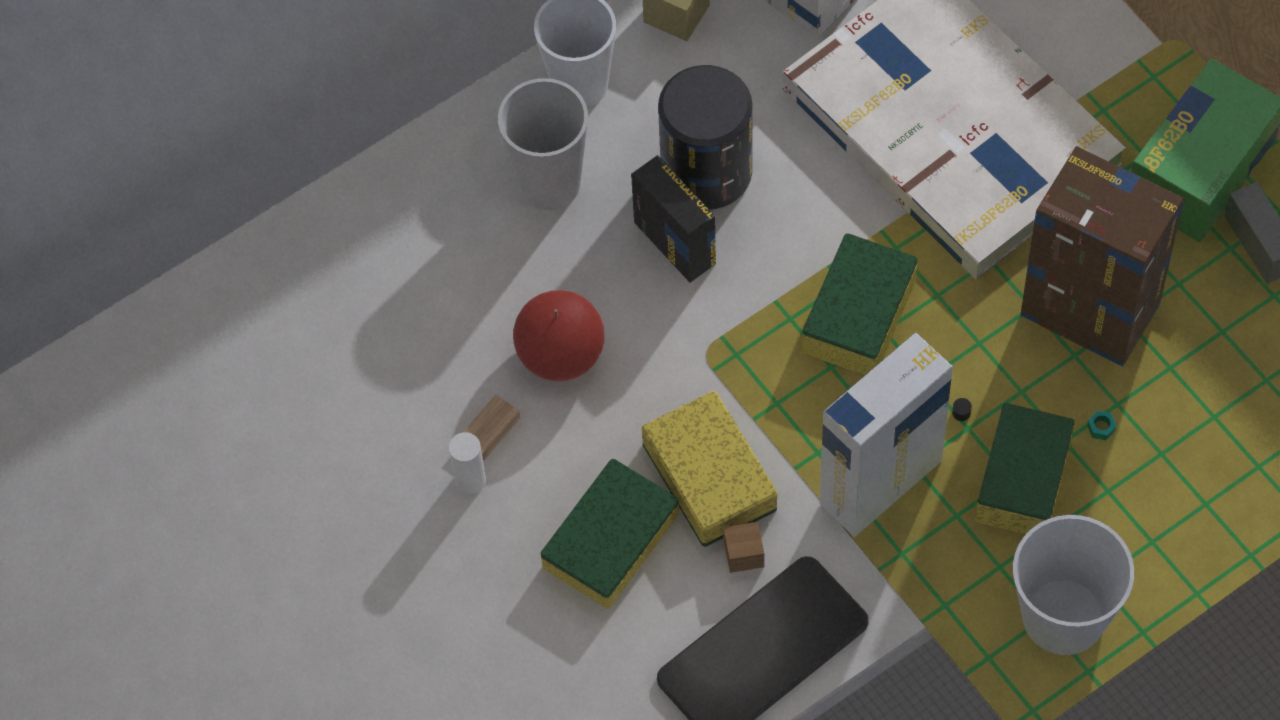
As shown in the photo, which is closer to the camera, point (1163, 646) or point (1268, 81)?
point (1268, 81)

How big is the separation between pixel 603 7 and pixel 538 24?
0.178 ft

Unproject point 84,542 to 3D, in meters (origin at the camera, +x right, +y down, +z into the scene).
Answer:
(-0.429, 0.141, 2.699)

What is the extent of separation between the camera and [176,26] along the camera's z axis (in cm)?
267.9

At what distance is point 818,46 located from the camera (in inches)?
112.09

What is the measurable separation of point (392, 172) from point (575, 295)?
8.54 inches

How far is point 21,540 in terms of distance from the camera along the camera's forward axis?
8.864ft

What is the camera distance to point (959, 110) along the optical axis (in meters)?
2.816

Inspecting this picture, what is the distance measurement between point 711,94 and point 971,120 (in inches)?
8.86

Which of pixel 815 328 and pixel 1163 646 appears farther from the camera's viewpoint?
pixel 1163 646

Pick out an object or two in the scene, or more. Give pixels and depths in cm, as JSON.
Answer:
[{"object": "nut", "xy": [1098, 432], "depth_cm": 270.4}, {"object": "box", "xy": [884, 434], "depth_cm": 255.5}]

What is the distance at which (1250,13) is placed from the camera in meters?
3.158

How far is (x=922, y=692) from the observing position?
11.746 feet

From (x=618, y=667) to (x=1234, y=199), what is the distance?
61.7 cm

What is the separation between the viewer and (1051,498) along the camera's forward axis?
2647 millimetres

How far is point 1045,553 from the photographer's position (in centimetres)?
261.8

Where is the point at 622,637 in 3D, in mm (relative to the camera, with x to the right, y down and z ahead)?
(-13, 211, 2651)

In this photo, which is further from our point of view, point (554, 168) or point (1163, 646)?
point (1163, 646)
